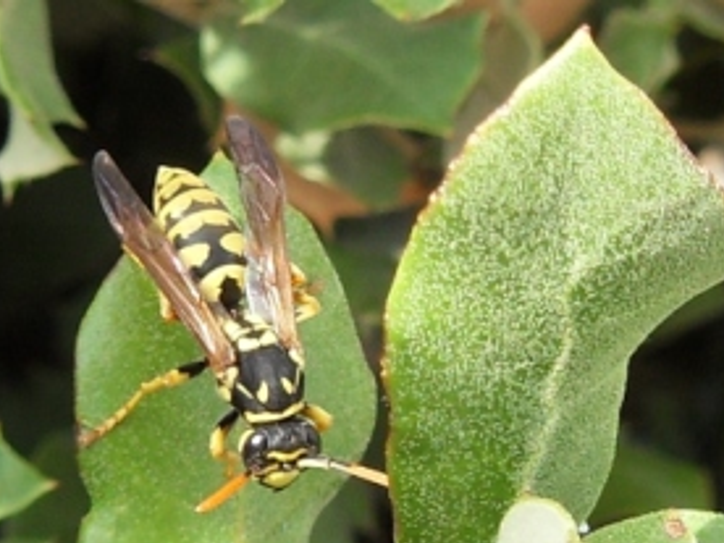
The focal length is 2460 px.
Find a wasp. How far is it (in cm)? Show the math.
Pixel: (226, 310)
Opposite edges: (184, 174), (284, 483)
Size in the image = √((284 − 184)² + (483 − 174)²) = 325 px
True size ≈ 1.7 cm
Distance from the camera = focal length × true size / size in the image = 2460 × 1.7 / 325 = 12.9 cm
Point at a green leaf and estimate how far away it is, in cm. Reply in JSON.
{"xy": [187, 473], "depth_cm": 12.1}
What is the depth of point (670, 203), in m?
0.101
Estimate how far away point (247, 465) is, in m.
0.120
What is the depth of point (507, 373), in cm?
10.4
